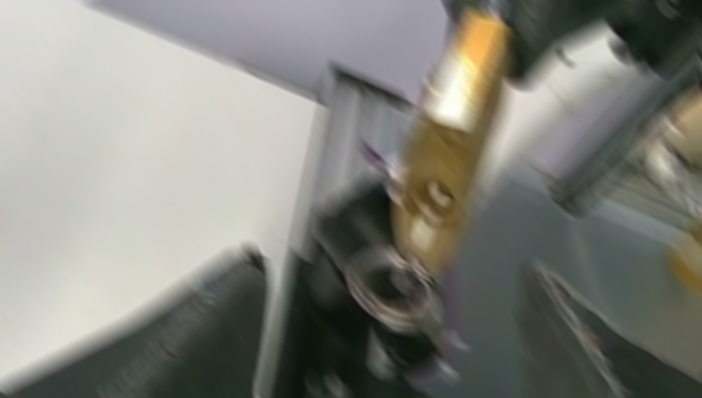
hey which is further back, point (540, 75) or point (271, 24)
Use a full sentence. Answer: Between point (540, 75) and point (271, 24), the object deeper in the scene is point (271, 24).
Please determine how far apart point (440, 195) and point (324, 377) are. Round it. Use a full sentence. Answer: Point (440, 195) and point (324, 377) sit about 0.55 m from each other.
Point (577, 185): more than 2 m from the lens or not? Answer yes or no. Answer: no
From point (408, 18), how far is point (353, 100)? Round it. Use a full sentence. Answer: From point (408, 18) to point (353, 100) it is 0.11 m.
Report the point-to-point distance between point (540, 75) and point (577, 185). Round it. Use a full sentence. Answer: The direct distance between point (540, 75) and point (577, 185) works out to 0.39 m.
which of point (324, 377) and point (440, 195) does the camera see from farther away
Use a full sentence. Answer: Of point (324, 377) and point (440, 195), the one farther from the camera is point (324, 377).
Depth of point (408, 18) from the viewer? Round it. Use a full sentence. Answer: Judging by eye, point (408, 18) is 0.87 m from the camera.
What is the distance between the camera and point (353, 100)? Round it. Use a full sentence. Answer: The camera sees point (353, 100) at a depth of 0.91 m.
